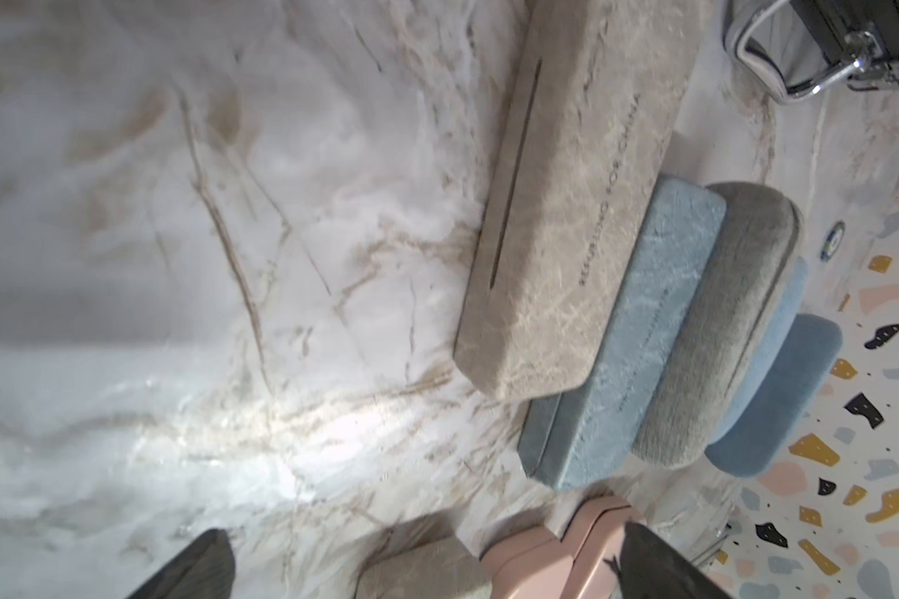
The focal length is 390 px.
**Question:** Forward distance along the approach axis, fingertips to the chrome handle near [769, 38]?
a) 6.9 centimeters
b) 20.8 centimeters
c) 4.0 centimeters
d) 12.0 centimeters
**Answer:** b) 20.8 centimeters

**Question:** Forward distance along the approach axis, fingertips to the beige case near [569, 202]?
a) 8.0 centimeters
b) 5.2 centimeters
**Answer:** a) 8.0 centimeters

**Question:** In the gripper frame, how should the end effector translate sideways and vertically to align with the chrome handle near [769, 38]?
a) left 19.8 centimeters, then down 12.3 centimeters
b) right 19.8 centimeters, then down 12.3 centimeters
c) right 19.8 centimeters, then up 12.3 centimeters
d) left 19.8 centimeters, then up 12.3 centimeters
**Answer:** c) right 19.8 centimeters, then up 12.3 centimeters

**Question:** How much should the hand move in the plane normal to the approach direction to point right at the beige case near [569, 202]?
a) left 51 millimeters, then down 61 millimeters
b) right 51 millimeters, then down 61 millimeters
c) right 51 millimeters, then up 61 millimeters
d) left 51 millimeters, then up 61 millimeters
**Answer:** c) right 51 millimeters, then up 61 millimeters

